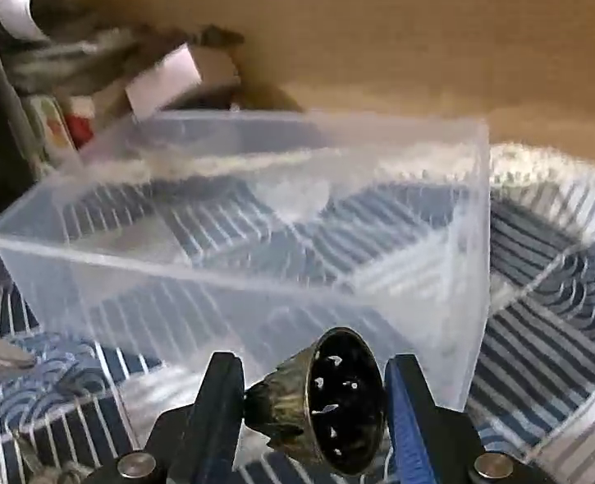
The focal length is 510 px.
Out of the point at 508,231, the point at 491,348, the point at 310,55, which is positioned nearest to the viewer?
the point at 491,348

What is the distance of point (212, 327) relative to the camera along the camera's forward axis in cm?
21.9

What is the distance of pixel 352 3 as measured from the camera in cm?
36.8

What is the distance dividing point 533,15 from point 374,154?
16.5 cm

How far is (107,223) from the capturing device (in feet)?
1.14

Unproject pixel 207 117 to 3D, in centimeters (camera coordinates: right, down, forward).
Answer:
(-6.1, -8.4, 33.3)

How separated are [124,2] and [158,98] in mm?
128

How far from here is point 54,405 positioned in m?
0.24

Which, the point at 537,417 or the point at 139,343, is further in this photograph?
the point at 139,343

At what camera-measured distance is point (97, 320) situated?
9.99 inches

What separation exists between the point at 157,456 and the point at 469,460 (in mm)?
53

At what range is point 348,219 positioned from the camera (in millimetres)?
343

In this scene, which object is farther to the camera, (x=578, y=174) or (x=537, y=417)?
(x=578, y=174)

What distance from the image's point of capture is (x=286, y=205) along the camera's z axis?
36.6 cm

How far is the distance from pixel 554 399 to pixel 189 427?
0.625 feet

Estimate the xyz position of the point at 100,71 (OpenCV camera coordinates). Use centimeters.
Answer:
(-15.8, -13.5, 36.8)

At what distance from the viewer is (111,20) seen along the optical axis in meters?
0.43

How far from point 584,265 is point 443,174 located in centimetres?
12.9

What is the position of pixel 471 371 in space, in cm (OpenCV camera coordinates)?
(6.6, 4.9, 18.1)

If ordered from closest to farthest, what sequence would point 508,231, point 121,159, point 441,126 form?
point 441,126, point 508,231, point 121,159

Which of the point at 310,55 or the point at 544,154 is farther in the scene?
the point at 310,55

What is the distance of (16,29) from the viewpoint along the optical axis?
13.36 inches

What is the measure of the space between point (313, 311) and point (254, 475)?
3.09 inches
